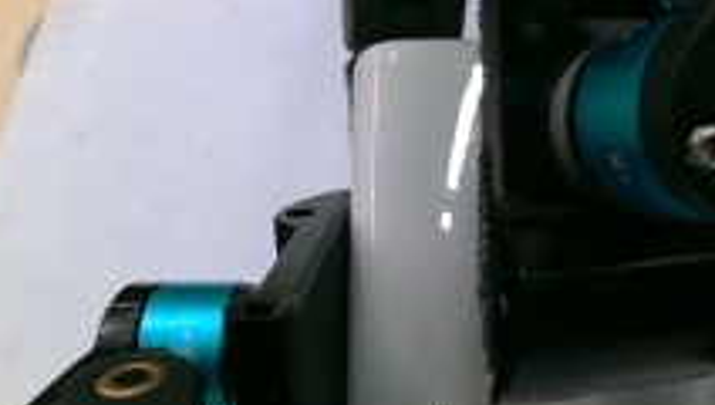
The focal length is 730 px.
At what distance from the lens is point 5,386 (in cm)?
31.4

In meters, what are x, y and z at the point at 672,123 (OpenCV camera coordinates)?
(0.033, -0.008, 0.073)

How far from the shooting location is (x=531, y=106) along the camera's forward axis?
8.7 cm

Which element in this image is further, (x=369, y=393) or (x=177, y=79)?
(x=177, y=79)

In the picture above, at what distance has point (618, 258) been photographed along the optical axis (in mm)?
91

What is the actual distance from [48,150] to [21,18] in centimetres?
11.5

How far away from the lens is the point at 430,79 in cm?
8.5

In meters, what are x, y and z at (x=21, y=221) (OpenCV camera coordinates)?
(-0.146, 0.009, 0.348)

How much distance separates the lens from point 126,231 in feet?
1.039

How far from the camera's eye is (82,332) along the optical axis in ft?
1.002

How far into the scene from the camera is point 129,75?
0.353 m

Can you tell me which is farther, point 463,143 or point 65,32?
point 65,32

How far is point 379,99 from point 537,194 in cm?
2.2

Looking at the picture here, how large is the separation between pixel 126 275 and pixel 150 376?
0.244 m

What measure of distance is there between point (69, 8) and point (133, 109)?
0.086 m

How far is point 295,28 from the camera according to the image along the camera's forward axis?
0.318 metres

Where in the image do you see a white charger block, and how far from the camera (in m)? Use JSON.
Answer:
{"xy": [413, 254], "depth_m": 0.086}

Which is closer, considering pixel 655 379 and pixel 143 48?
pixel 655 379
